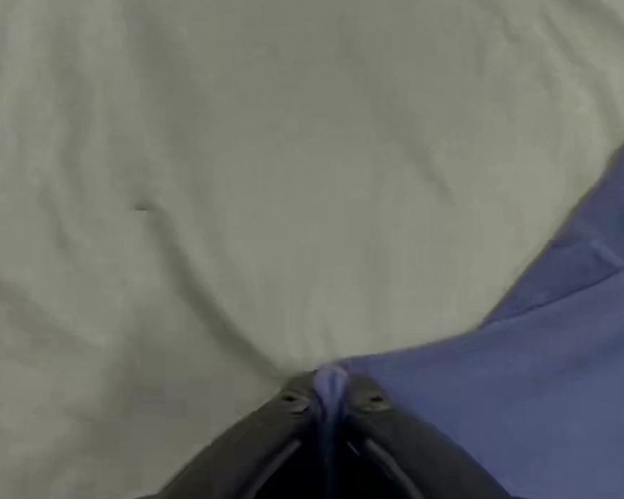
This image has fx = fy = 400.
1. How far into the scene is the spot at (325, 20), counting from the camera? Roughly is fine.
around 7 inches
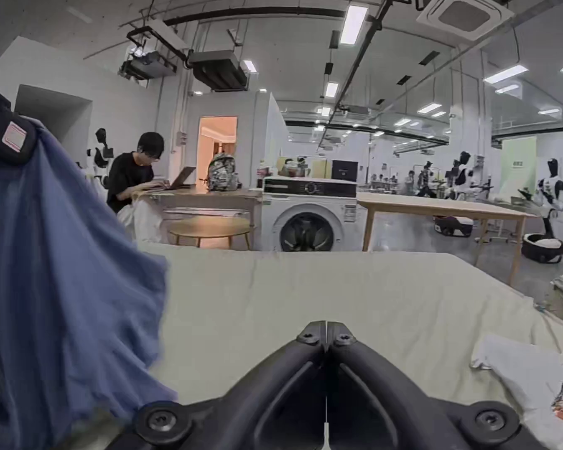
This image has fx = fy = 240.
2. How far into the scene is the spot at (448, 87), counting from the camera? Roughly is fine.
around 209 inches
